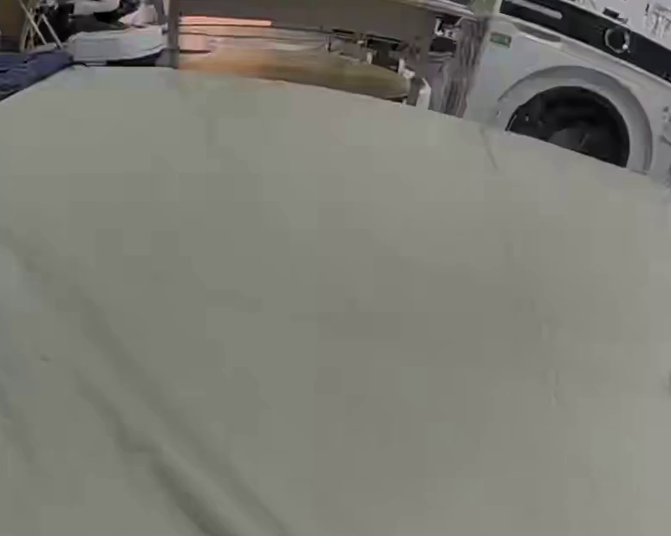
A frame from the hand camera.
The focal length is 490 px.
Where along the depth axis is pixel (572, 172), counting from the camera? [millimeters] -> 671mm
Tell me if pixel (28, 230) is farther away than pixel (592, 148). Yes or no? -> no
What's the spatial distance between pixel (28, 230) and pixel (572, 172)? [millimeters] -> 665mm
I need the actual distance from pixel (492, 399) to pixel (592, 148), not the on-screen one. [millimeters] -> 1222mm
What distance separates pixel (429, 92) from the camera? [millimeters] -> 1499mm
